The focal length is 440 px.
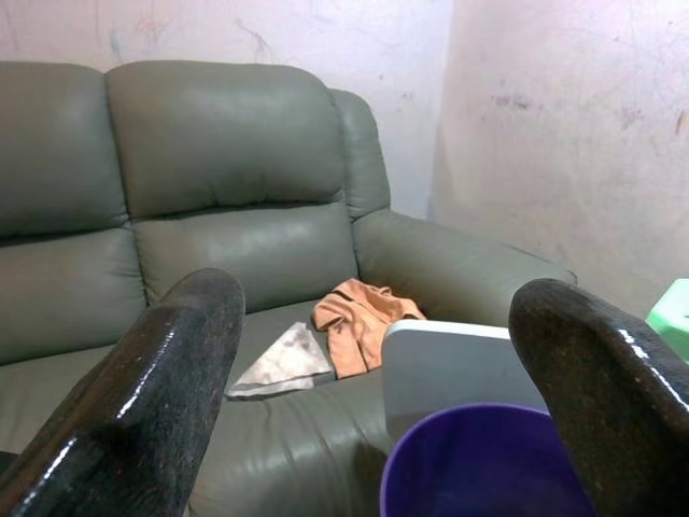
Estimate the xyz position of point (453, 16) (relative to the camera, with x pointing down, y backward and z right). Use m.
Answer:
(-0.788, -1.415, 0.337)

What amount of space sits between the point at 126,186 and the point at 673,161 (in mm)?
1163

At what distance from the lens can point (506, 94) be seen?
1.279m

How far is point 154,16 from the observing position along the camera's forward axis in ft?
3.425

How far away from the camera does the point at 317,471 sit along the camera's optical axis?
2.057ft

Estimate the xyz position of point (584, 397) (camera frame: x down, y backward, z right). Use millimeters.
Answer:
(24, -75, 40)

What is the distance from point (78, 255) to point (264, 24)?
0.766 m

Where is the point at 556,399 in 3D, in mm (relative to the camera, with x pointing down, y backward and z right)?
(27, -84, 40)

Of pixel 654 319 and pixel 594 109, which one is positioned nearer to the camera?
pixel 654 319

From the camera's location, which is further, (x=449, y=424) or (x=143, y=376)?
(x=449, y=424)

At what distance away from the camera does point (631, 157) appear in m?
1.003

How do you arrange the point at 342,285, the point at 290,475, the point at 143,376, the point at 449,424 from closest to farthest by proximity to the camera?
the point at 143,376 < the point at 449,424 < the point at 290,475 < the point at 342,285

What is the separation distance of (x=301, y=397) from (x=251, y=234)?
414 millimetres

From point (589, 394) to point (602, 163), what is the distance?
3.848 ft

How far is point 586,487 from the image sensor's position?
7.5 centimetres

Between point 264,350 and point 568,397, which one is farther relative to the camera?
point 264,350

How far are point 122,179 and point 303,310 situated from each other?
1.555ft

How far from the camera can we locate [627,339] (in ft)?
0.224

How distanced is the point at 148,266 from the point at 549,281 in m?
0.949

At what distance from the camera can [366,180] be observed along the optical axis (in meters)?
1.183

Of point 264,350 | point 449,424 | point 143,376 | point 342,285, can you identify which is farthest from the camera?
point 342,285

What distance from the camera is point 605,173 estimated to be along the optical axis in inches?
41.73

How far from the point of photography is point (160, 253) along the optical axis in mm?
923
